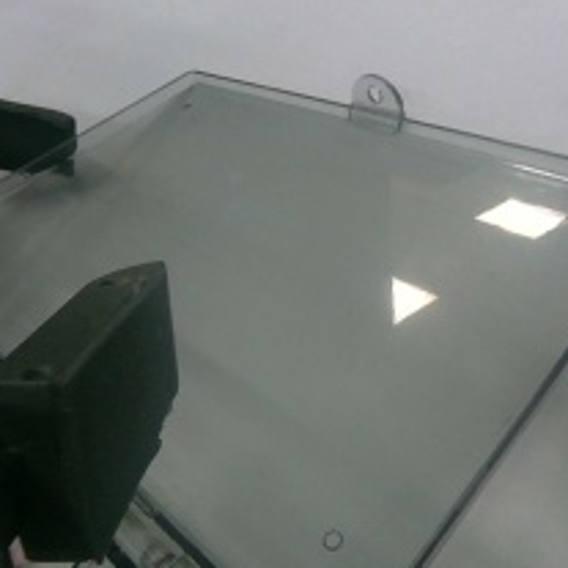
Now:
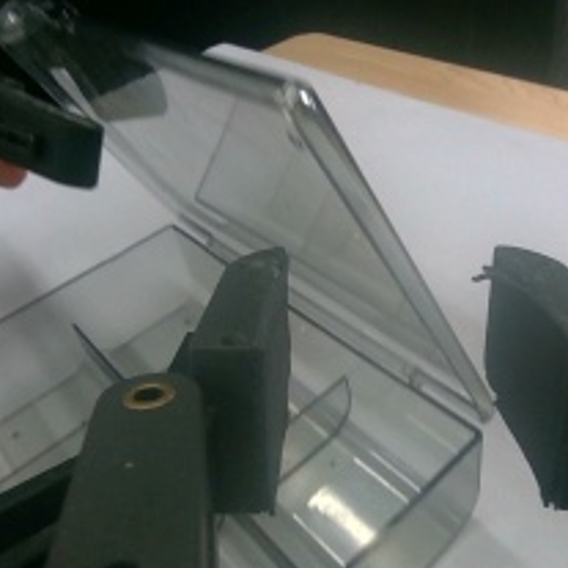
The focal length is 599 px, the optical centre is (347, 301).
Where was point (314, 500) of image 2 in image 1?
out of view
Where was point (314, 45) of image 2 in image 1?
out of view
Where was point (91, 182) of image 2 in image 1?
moved
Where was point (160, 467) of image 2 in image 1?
on the gripper
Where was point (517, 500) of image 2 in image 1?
out of view
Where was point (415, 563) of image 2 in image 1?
out of view
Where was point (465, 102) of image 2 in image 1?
out of view
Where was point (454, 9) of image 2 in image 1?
out of view
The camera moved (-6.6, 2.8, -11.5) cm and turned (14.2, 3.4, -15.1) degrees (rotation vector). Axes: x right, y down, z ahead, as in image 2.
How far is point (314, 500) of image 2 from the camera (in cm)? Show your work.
In image 1: out of view, so can't triangulate
Depth ~ 21.2 cm
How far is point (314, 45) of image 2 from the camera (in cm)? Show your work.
In image 1: out of view, so can't triangulate
Depth ~ 62.6 cm
